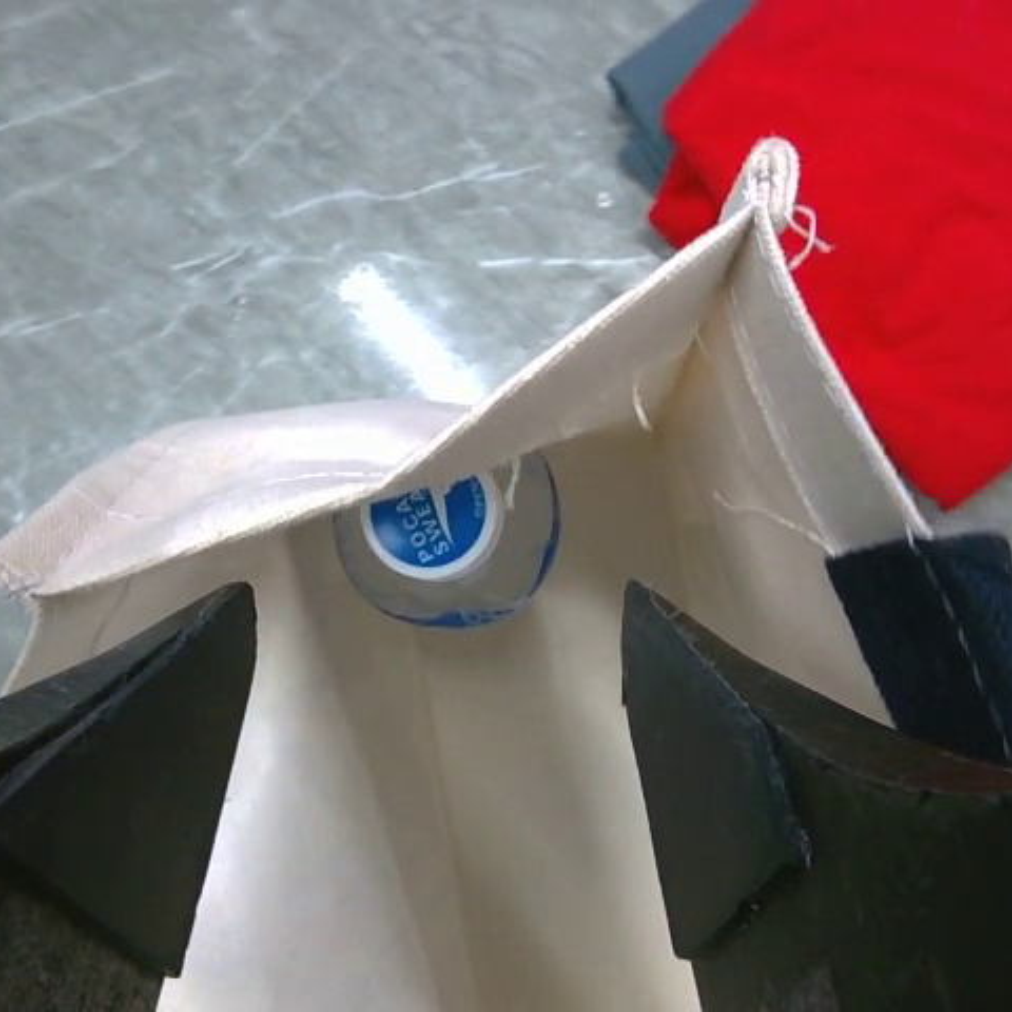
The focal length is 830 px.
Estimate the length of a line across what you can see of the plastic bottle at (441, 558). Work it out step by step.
True size ≈ 5.7 cm
Endpoints: (354, 586), (559, 522)
Size in pixels = √((559 - 354)² + (586 - 522)²) = 215 px
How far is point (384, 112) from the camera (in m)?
0.403
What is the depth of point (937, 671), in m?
0.117
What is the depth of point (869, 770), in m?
0.068
